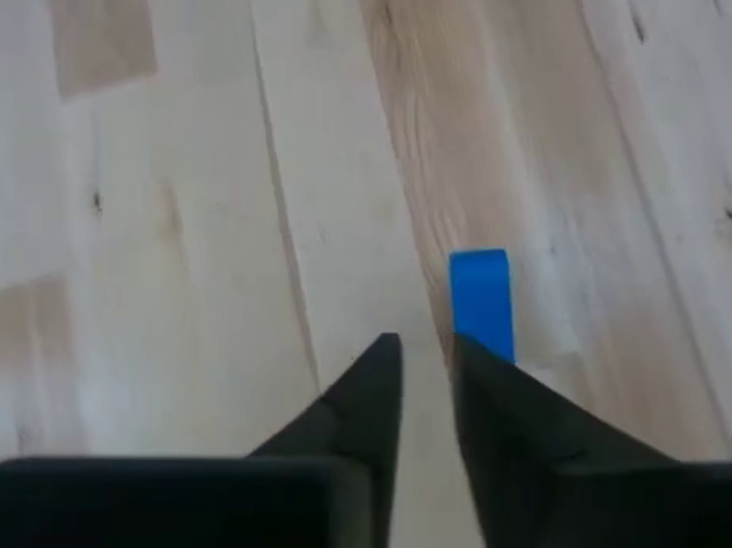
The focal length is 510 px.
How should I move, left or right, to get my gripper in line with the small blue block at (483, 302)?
Right, no doubt.
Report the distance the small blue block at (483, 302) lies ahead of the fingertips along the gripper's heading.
Looks like 4.4 cm.
